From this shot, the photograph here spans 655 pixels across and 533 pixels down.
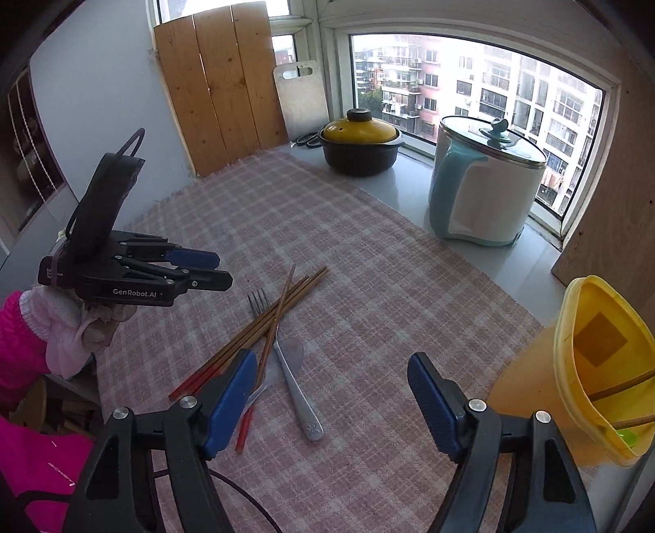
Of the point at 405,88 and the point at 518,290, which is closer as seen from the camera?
the point at 518,290

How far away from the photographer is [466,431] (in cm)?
6.1

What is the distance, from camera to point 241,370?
93 millimetres

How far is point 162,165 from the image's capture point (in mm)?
464

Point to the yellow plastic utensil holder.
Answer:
[589, 352]

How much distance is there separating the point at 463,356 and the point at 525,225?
0.31m

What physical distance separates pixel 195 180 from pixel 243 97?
0.24 meters

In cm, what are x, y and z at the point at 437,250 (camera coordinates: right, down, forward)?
(14.7, -4.7, 32.0)

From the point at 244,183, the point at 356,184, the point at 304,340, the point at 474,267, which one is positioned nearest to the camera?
the point at 304,340

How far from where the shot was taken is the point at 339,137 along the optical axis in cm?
40.3

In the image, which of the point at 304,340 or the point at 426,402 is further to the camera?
the point at 304,340

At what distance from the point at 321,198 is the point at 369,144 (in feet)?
0.42

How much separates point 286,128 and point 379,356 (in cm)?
62.1

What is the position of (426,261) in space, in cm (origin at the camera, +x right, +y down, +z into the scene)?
(12.5, -3.1, 31.0)

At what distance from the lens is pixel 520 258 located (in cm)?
30.3

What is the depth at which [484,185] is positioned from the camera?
245 millimetres

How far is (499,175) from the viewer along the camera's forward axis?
227 mm

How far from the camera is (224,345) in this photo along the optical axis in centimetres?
26.3
